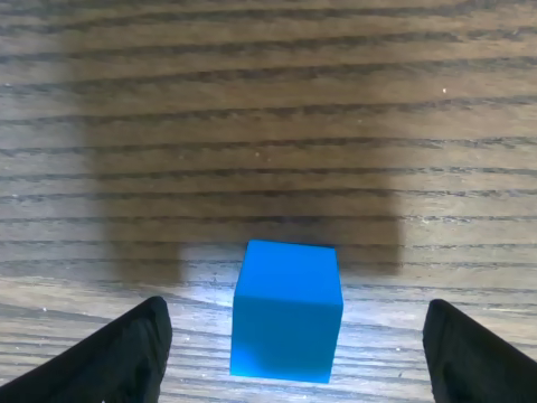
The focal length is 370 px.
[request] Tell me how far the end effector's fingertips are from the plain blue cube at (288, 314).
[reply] 0.5 inches
